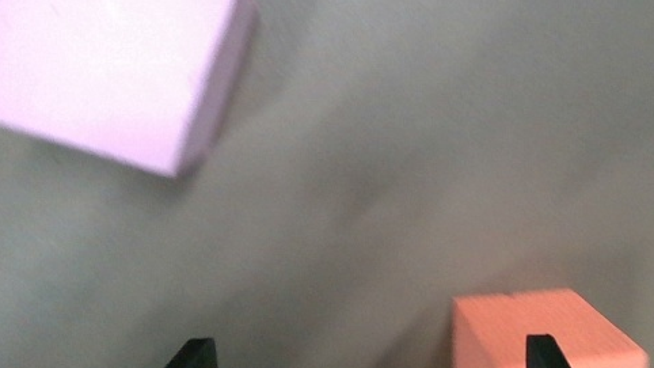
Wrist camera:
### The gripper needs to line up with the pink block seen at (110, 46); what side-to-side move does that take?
left 7.5 centimetres

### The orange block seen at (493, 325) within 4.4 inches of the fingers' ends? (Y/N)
Y

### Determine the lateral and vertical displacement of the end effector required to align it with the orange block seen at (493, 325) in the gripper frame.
right 4.8 centimetres; down 2.0 centimetres

